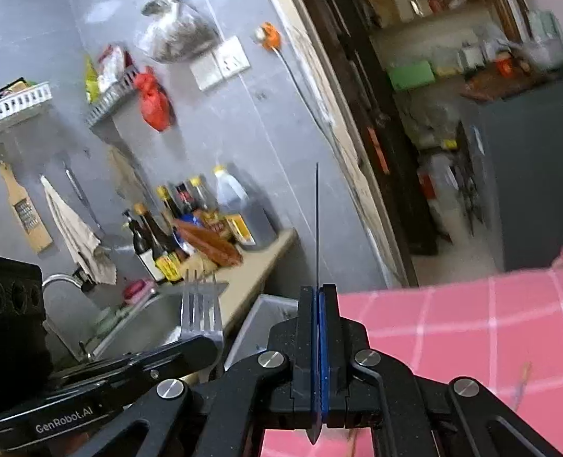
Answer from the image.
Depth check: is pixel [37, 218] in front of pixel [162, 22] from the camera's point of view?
No
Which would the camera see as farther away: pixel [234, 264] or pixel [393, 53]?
Pixel [393, 53]
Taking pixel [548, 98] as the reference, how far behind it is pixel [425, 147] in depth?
About 1111 mm
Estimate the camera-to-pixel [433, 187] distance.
About 1517 mm
